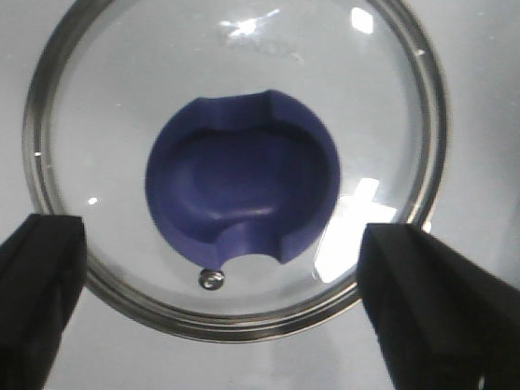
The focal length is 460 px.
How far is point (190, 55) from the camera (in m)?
0.189
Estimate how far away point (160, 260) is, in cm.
20.7
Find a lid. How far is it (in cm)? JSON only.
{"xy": [189, 25], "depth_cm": 18.7}
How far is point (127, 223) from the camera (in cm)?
20.3
